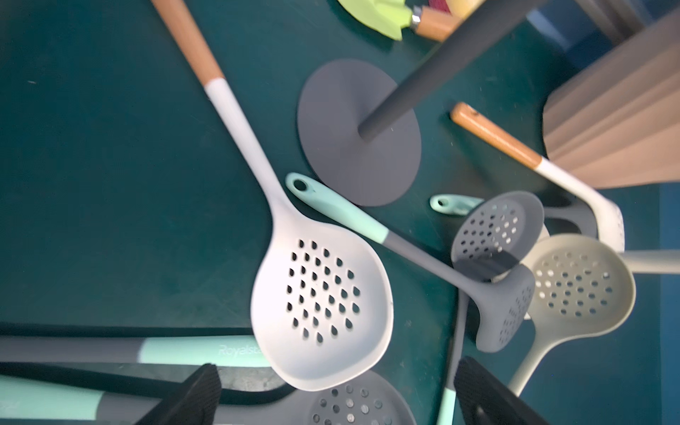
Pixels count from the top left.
1. Where along the depth axis is the white skimmer at pixel column 319, row 313, counting from the camera?
Roughly 18.7 centimetres.
2. Quick one: lateral offset from the jaws to the white skimmer at pixel column 319, row 313?
Close to 1.3 centimetres left.
